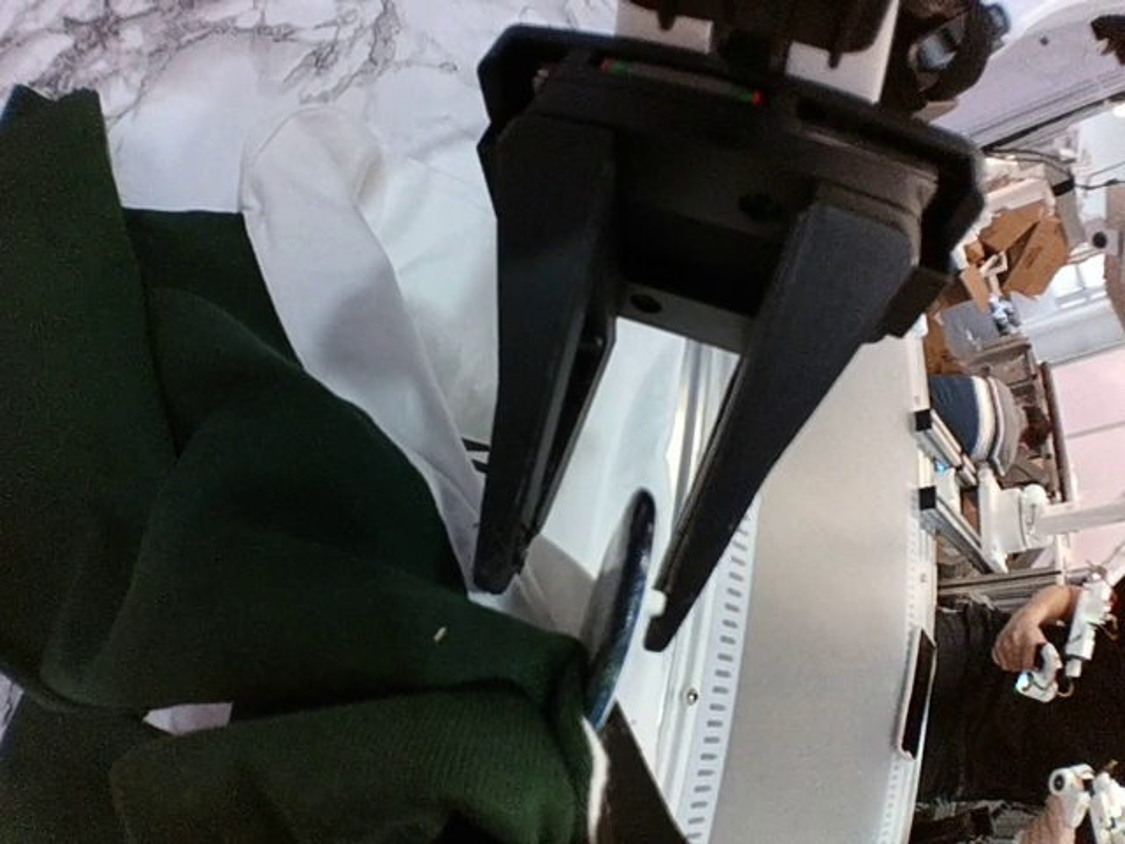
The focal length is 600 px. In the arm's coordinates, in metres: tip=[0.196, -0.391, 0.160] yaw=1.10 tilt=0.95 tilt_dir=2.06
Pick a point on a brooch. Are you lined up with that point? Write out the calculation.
Brooch: at (623, 570)
Going straight down, the gripper lands at: (314, 641)
Offset right in the image ≈ 0.002 m
Offset up in the image ≈ 0.027 m
Image right, in the arm's axes = (cos(yaw), sin(yaw)) = (cos(1.10), sin(1.10)) = (0.454, 0.891)
Image up, in the arm's axes = (-sin(yaw), cos(yaw)) = (-0.891, 0.454)
Move = offset right × image right + offset up × image up = 0.002 × (0.454, 0.891) + 0.027 × (-0.891, 0.454) = (-0.023, 0.014) m
Goal = tip + move = (0.196, -0.391) + (-0.023, 0.014) = (0.173, -0.377) m
Length of the move = √((-0.023)² + 0.014²) = 0.027 m
Lined up (within 0.02 m)? 0.027 ≥ 0.02, so no
